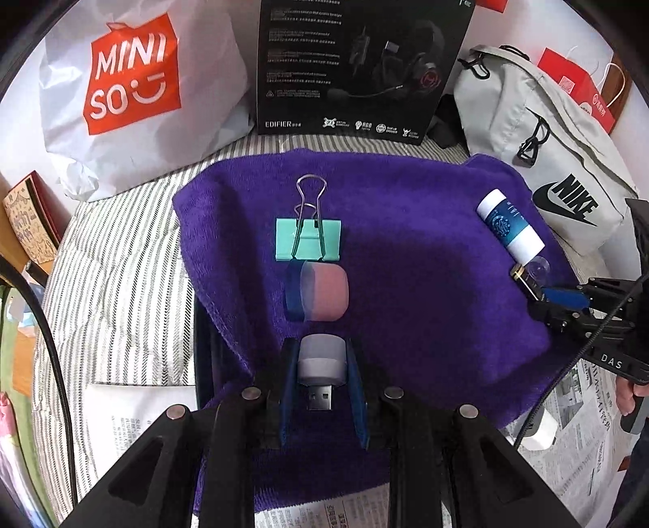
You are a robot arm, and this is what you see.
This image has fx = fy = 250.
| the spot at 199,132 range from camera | 178 millimetres. |
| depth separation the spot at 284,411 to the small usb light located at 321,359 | 31 millimetres. |
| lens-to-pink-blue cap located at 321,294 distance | 134 millimetres. |
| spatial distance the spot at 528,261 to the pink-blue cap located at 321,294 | 197 millimetres. |
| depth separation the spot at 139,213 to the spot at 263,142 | 60 millimetres. |
